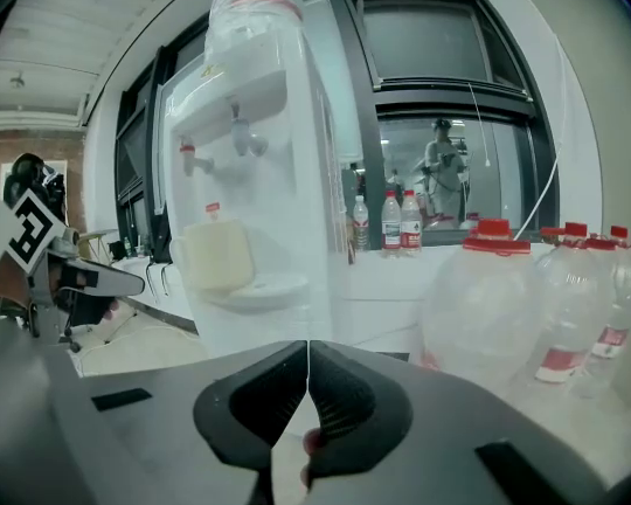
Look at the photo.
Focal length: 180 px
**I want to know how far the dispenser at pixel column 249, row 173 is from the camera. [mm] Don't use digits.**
Two hundred forty-five millimetres

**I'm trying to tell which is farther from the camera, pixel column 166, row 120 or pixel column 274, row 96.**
Pixel column 166, row 120

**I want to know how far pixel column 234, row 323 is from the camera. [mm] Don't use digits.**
Two hundred eighty millimetres

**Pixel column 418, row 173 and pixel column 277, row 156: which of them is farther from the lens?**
Pixel column 418, row 173

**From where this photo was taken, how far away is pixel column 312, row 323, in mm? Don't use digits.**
Two hundred forty millimetres

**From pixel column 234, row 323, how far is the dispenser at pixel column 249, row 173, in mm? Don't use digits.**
Two hundred fifty-one millimetres

